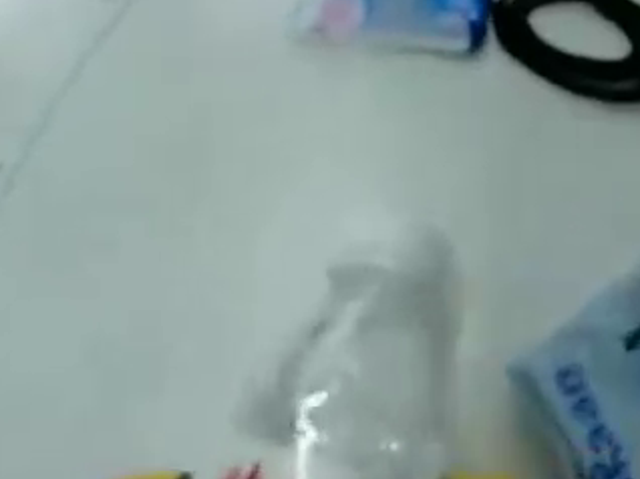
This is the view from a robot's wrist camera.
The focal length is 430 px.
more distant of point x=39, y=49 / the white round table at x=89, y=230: point x=39, y=49
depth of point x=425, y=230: 151 millimetres
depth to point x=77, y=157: 210 millimetres
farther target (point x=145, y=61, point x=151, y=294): point x=145, y=61
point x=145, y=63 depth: 237 millimetres
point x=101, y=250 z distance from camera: 175 millimetres
